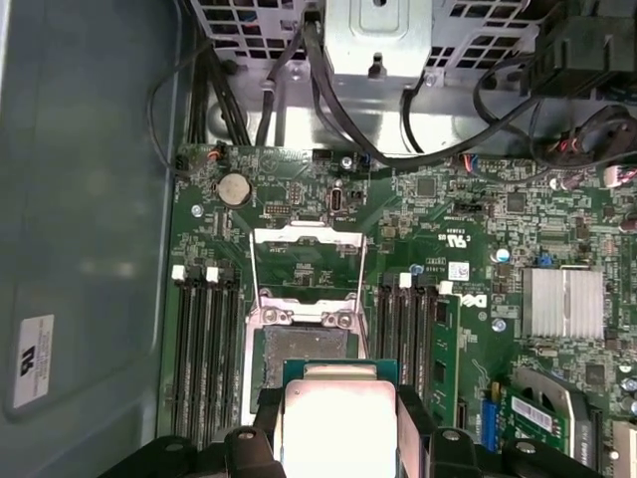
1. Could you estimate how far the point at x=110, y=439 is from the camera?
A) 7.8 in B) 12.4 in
A
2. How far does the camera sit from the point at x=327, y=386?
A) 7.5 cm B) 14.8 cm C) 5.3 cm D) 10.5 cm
B
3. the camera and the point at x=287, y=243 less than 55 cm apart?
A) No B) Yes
B
